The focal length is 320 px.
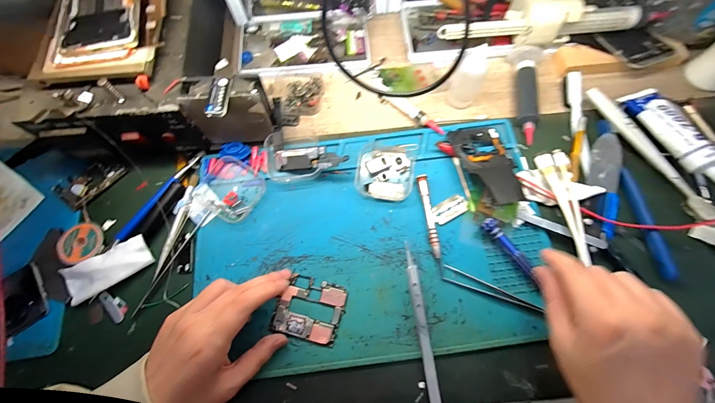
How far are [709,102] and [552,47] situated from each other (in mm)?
206

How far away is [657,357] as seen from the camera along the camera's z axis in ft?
0.663

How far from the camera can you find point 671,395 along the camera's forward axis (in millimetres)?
201

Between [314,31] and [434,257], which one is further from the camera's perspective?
[314,31]

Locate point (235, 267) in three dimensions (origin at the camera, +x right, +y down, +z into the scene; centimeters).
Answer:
(-13.1, 7.1, 34.0)

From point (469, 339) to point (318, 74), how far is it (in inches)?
14.24

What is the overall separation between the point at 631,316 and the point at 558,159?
20.3cm

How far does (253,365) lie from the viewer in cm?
28.6

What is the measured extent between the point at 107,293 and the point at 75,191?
133 millimetres

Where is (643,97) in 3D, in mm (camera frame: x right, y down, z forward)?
(343, -124, 380)

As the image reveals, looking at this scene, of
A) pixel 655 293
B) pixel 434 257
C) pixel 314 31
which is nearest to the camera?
pixel 655 293

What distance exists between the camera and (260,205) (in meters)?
0.362

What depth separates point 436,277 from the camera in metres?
0.330

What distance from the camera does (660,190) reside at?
0.364m

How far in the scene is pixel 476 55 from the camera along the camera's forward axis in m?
0.348

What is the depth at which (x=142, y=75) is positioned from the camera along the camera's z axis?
0.312m

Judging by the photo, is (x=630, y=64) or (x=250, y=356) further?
(x=630, y=64)

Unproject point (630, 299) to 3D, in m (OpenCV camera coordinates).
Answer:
(0.192, 0.069, 0.222)

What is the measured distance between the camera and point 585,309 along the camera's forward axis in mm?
227

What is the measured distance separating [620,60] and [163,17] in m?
0.547

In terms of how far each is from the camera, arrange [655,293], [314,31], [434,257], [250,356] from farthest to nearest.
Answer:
[314,31] > [434,257] > [250,356] > [655,293]

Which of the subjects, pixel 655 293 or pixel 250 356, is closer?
pixel 655 293

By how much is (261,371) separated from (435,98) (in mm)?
370
